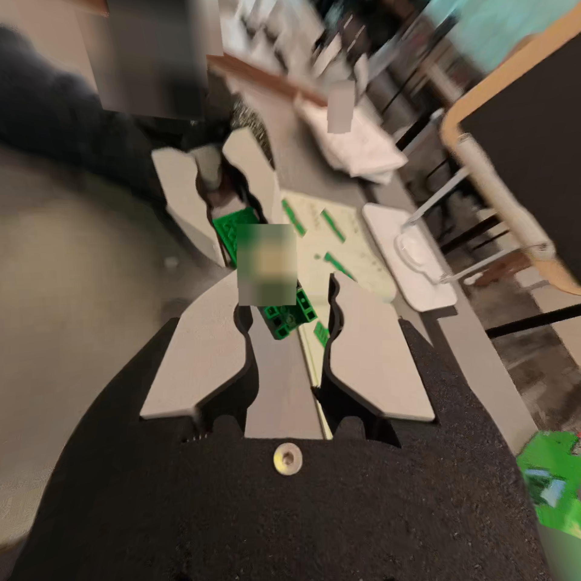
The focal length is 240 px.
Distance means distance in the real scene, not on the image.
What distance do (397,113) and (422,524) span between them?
193.43 inches

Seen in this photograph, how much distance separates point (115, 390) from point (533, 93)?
53.8 centimetres

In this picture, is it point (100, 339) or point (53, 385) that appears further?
point (100, 339)

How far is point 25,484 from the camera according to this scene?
139 mm

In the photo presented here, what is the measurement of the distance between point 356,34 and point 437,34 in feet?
10.95

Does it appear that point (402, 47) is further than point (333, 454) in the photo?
Yes

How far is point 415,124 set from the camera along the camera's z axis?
202.7 centimetres

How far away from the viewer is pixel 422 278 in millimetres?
453

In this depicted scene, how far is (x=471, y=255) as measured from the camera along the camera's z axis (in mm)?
2509

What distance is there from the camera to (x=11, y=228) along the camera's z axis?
0.19 metres

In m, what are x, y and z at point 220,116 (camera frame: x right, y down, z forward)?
(-0.051, -0.128, 0.178)

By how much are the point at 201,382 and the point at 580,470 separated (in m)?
0.48

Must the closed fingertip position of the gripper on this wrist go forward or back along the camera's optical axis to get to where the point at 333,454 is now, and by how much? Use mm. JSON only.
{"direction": "back", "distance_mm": 93}

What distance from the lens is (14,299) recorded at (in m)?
0.17

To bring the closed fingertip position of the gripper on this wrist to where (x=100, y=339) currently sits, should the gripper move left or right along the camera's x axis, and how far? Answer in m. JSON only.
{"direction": "left", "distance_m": 0.144}

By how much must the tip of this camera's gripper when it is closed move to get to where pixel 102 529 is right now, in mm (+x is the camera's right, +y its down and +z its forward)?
(-31, 49, -103)

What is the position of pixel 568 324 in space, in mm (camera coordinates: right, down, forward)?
(3024, 367, 2649)

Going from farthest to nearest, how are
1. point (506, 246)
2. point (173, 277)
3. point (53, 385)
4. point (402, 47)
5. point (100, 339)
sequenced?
point (402, 47), point (506, 246), point (173, 277), point (100, 339), point (53, 385)

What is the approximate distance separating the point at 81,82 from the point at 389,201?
52.2 centimetres

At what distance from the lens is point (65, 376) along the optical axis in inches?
6.55

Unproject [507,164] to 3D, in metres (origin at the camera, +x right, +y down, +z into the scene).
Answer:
(0.297, -0.172, 0.334)

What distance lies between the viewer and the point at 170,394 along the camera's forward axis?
0.214ft

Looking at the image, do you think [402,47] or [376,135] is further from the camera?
[402,47]

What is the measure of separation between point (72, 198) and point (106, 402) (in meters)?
0.24

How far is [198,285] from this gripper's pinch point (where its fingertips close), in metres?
0.13

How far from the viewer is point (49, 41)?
286mm

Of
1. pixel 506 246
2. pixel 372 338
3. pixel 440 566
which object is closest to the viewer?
pixel 440 566
